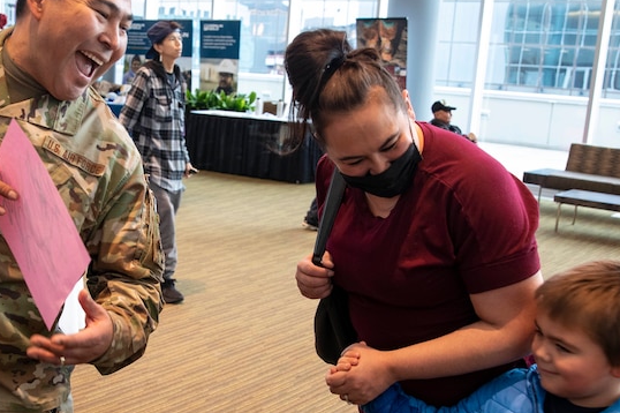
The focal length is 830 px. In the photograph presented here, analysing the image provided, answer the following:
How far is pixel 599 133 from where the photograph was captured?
35.6 feet

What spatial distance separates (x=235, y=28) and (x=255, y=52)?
5.97 feet

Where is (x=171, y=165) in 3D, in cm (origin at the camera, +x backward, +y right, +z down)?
(-478, -81, -24)

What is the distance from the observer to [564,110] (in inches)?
444

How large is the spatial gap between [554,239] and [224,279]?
12.6 feet

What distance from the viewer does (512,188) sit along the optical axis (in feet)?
4.84

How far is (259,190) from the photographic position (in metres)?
9.75

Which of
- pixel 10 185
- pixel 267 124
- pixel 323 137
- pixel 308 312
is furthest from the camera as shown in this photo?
pixel 267 124

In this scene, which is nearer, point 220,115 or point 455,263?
point 455,263

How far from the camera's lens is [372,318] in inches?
62.4

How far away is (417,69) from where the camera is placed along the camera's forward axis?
10.6 m

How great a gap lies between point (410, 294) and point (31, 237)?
0.67m

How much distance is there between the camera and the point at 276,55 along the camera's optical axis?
1314cm

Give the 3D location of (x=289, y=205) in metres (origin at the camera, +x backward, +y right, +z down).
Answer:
(-8.81, -0.22, 0.00)

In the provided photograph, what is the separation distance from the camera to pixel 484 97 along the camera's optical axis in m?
11.9

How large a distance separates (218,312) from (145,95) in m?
1.34

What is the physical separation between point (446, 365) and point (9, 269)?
0.76 metres

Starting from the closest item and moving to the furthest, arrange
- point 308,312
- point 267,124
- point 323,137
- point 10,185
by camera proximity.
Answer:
point 10,185, point 323,137, point 308,312, point 267,124

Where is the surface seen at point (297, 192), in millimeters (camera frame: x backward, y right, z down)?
(-9777, -155, -163)

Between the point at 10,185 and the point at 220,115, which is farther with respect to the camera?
the point at 220,115

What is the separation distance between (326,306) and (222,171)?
9430 mm

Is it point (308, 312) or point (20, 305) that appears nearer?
point (20, 305)

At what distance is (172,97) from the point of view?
15.8 feet
